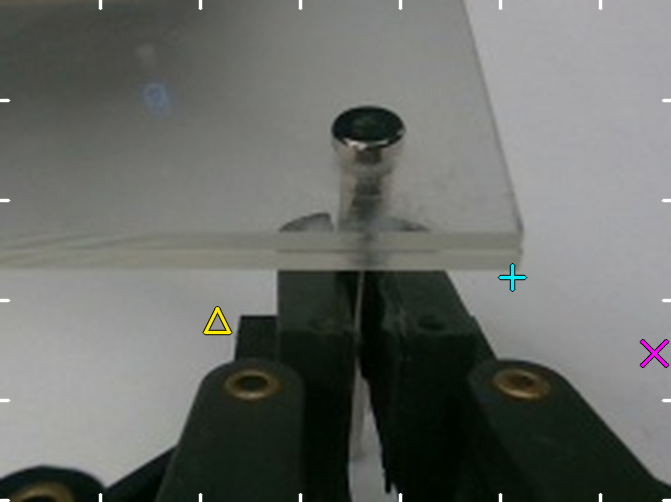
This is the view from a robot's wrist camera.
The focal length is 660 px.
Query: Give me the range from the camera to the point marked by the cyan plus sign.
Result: Roughly 141 millimetres from the viewpoint.
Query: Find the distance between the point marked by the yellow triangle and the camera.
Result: Estimated at 135 millimetres.
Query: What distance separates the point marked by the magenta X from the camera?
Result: The camera is 132 millimetres from the point marked by the magenta X.
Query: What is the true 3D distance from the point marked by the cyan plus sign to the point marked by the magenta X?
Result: Estimated: 30 millimetres.
